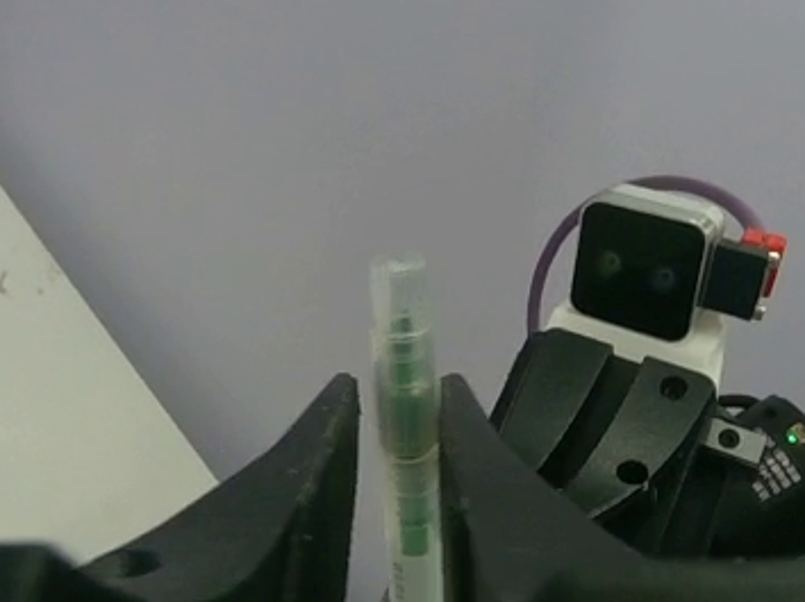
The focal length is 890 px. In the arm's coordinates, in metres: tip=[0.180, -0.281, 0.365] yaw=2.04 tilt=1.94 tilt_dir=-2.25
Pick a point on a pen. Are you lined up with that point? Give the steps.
Pen: at (403, 423)
Where the gripper would land if it went straight down: below the image
Error right in the image ≈ -0.004 m
Error up in the image ≈ -0.009 m (measured parallel to the ground, though from here the point appears above the landing spot)
Image right, in the arm's axes = (cos(yaw), sin(yaw)) = (cos(2.04), sin(2.04)) = (-0.452, 0.892)
Image up, in the arm's axes = (-sin(yaw), cos(yaw)) = (-0.892, -0.452)
Move = error right × image right + error up × image up = -0.004 × (-0.452, 0.892) + (-0.009) × (-0.892, -0.452) = (0.010, 0.000) m
Goal = tip + move = (0.180, -0.281) + (0.010, 0.000) = (0.190, -0.281) m
Length of the move = √(0.010² + 0.000²) = 0.010 m
Lined up (within 0.02 m)? 0.010 < 0.02, so yes
